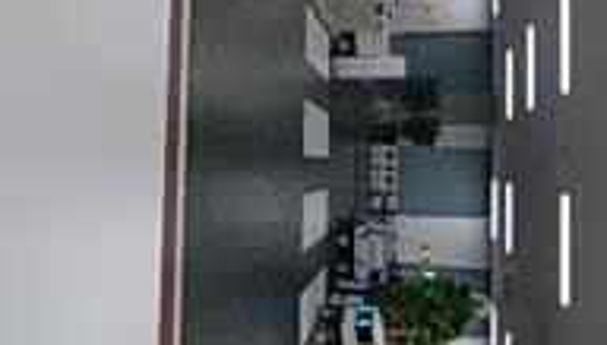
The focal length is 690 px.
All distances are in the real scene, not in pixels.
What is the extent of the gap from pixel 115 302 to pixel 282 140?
17.626 ft

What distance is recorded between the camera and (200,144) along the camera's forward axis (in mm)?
3435

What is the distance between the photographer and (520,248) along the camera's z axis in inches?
442.92

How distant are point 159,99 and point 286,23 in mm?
5415

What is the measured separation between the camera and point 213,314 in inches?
148.34

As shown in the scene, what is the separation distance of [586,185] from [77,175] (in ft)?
26.27

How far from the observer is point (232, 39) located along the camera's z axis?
401.2cm

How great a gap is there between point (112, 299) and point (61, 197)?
0.345 feet

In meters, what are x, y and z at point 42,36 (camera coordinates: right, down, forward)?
(-0.142, -0.074, 0.353)

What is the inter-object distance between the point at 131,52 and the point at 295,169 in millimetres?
6033

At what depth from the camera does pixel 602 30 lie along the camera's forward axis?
282.44 inches

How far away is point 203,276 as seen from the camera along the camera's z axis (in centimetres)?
355.6

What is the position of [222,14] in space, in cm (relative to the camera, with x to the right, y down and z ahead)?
(-45.5, -88.3, 377.7)

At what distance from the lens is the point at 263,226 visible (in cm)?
509.9

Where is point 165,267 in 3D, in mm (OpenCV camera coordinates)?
(-606, 414, 2980)

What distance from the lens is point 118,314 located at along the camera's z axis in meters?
0.47

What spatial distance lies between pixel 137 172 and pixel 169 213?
2.55 meters

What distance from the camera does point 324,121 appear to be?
8.57m
